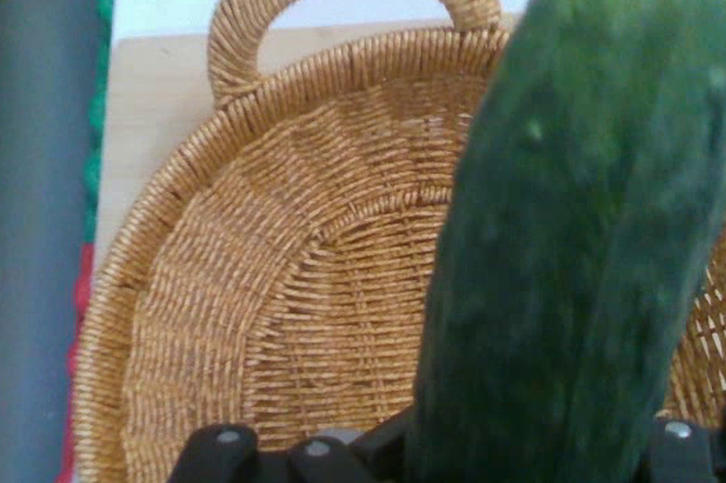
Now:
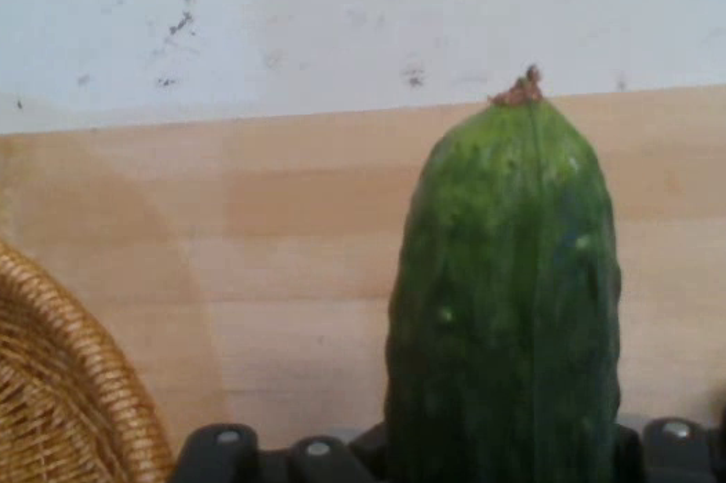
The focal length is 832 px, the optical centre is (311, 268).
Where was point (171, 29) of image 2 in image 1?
out of view
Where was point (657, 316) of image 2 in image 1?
out of view
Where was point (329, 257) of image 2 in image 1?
out of view
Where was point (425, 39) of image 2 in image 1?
out of view
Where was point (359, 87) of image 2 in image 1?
out of view
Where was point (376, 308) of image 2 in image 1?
out of view
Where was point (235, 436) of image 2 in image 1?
on the gripper
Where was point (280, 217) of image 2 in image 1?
out of view
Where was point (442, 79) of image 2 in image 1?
out of view
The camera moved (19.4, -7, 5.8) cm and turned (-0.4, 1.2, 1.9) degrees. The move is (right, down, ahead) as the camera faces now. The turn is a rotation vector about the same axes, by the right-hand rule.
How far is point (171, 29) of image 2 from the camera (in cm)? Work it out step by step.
In image 1: out of view, so can't triangulate
Depth by eye ≈ 33.0 cm
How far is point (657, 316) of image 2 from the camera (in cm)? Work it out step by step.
In image 1: out of view, so can't triangulate
Depth by eye ≈ 27.5 cm
